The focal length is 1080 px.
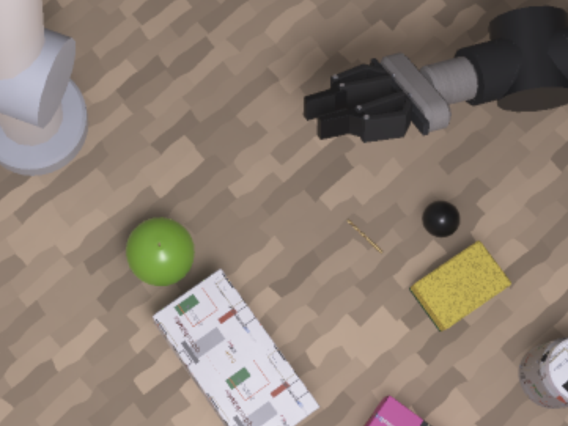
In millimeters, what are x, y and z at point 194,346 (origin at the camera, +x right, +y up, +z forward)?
(-89, -132, 1069)

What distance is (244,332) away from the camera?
42.38 inches

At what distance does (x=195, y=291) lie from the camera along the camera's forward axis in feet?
3.546

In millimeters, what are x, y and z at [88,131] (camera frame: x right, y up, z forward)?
(-215, 90, 1173)

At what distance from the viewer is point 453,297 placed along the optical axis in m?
1.138

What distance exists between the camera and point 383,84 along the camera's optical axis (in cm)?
103.1

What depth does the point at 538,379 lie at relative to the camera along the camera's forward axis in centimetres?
109.0

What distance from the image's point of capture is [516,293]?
1176 mm

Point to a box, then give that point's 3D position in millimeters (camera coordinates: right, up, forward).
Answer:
[235,363], at (-49, -149, 1069)

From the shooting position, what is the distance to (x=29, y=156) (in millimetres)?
1125

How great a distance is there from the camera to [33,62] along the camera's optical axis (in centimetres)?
94.6

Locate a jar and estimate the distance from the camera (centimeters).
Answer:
(565, 373), 106.3 centimeters
